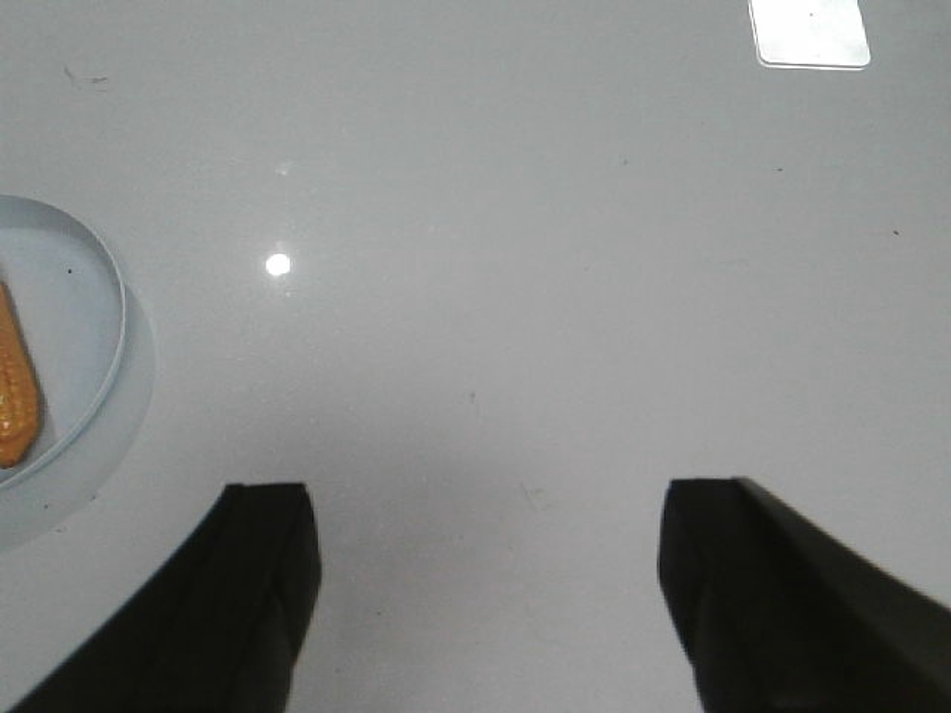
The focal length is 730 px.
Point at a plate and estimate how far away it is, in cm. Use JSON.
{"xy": [73, 318], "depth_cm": 41.4}
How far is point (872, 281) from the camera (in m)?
0.435
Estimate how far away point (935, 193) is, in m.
0.461
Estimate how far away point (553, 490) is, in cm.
38.0
